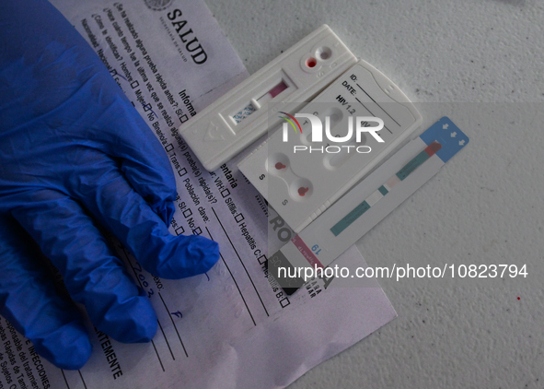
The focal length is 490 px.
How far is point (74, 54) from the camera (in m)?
0.189
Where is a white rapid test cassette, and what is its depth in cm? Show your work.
Location: (330, 160)
Opposite edges: (266, 197), (397, 87)
Apparent span = sqrt((397 - 266)^2 + (197 - 87)^2) = 171 px
Actual span ≈ 6.6 cm
Depth = focal length * actual span / apparent span = 490 * 6.6 / 171 = 18.9 cm
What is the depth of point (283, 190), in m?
0.189
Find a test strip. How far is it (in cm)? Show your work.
Location: (368, 202)
Opposite edges: (274, 277), (460, 130)
Apparent span = sqrt((460 - 274)^2 + (277 - 130)^2) = 237 px
Actual span ≈ 9.1 cm
Depth = focal length * actual span / apparent span = 490 * 9.1 / 237 = 18.8 cm
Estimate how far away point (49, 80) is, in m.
0.183
